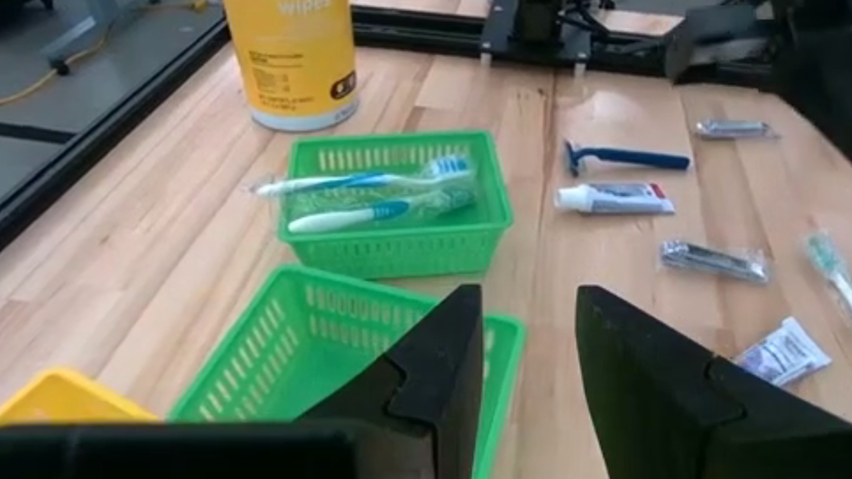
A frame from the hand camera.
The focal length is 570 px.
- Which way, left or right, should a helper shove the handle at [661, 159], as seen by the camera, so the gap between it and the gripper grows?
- Right
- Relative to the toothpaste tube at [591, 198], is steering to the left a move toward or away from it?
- Away from
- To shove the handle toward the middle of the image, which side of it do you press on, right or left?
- Right
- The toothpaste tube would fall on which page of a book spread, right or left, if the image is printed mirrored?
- Left
